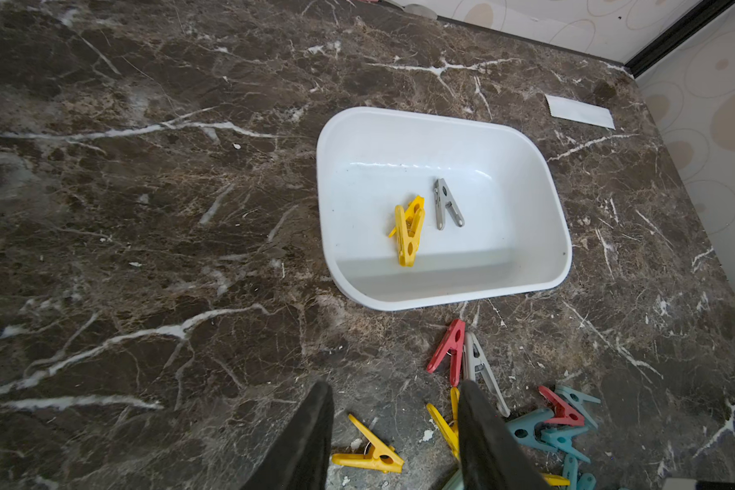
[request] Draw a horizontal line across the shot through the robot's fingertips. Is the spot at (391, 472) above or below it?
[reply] below
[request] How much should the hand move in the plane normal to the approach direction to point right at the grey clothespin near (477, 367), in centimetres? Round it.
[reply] right: 8, then down: 14
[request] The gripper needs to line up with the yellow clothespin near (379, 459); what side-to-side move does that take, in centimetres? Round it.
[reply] left: 1
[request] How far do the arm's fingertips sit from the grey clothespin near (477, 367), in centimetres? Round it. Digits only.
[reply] 20
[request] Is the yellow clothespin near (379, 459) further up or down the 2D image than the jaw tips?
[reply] down
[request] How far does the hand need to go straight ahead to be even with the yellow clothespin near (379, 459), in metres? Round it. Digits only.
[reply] 0.06
